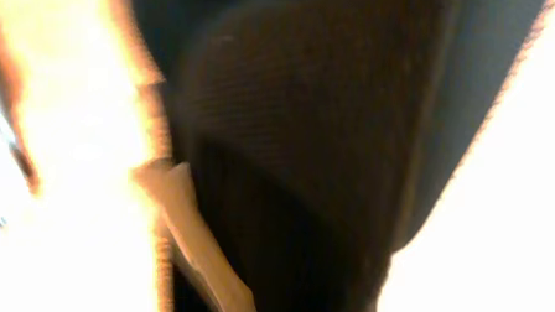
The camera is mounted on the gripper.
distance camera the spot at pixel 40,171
330 mm
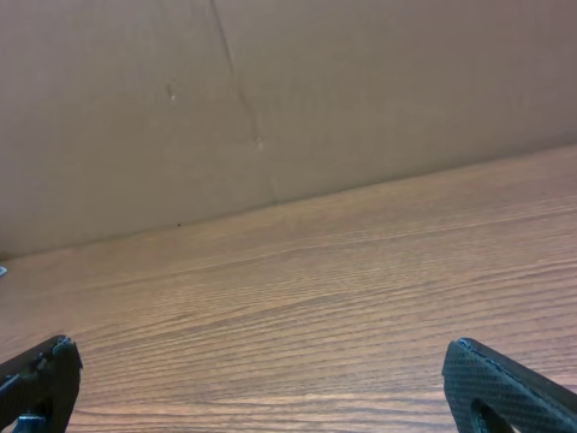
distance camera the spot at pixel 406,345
329 mm
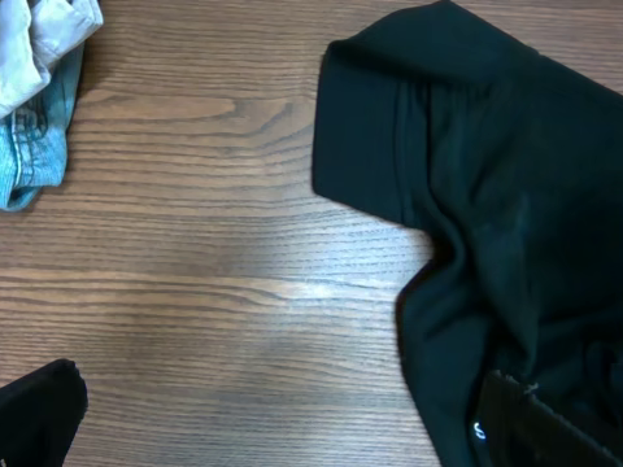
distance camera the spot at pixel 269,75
293 mm
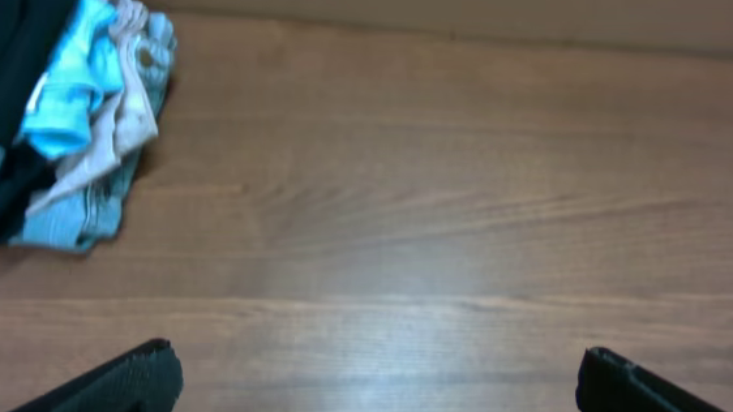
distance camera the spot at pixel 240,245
415 mm
